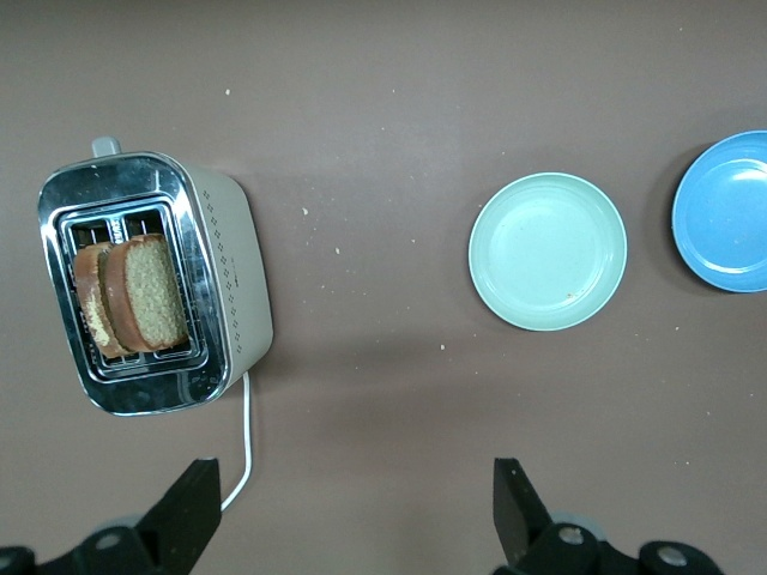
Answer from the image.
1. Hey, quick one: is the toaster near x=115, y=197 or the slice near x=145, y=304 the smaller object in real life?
slice
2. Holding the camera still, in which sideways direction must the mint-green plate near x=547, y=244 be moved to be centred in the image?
left
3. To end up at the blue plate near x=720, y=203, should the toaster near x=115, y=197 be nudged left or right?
right
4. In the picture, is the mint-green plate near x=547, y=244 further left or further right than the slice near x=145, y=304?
right
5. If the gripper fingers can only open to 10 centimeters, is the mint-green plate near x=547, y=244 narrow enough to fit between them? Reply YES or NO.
NO.
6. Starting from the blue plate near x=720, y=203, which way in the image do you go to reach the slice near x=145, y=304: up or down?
down
